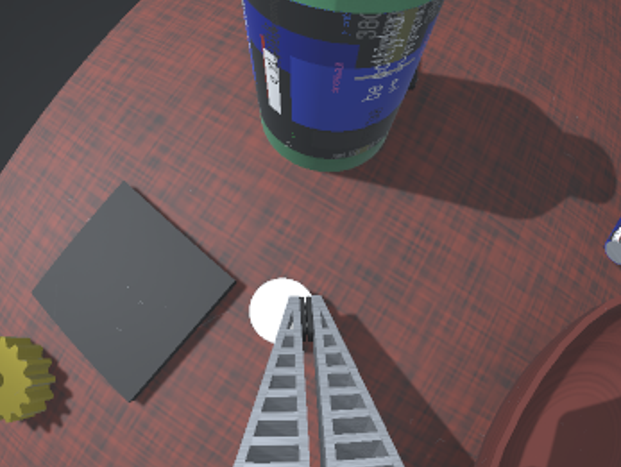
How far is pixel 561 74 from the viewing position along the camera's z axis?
0.695 feet

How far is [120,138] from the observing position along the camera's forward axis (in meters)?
0.190

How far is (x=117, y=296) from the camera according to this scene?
0.164 meters

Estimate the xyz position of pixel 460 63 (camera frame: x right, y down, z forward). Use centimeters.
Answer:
(8.6, -9.5, 20.8)

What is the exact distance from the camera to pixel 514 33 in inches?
8.56

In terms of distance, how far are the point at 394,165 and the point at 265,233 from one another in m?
0.069

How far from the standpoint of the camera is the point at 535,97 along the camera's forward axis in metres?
0.206

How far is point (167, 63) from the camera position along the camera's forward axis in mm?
202

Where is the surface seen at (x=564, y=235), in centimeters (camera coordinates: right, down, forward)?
(13.3, 0.1, 18.7)

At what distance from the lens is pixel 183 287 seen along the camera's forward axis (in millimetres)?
167

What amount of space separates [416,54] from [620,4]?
28.9 cm

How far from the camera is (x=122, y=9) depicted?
108.1 centimetres

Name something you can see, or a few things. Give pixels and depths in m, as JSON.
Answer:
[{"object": "cap", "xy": [272, 305], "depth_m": 0.157}, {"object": "gear", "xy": [18, 378], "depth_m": 0.140}, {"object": "bowl", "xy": [611, 457], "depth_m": 0.156}, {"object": "tile", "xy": [131, 290], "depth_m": 0.165}]
